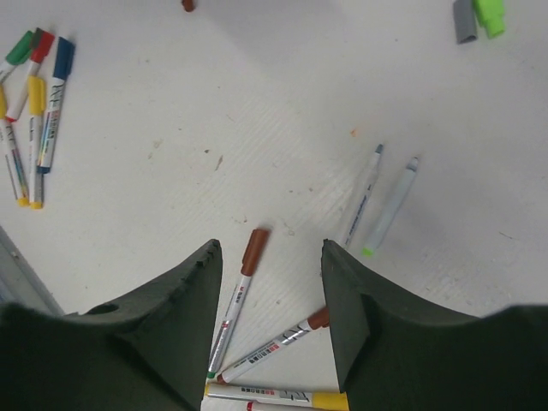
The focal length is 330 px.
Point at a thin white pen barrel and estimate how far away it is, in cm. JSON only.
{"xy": [241, 291], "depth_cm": 28.8}
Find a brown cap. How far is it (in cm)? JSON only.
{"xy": [259, 235], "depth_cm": 27.8}
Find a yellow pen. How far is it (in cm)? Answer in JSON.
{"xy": [37, 86], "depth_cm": 34.9}
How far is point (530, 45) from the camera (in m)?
0.23
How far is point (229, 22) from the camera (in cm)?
29.4
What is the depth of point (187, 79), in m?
0.31
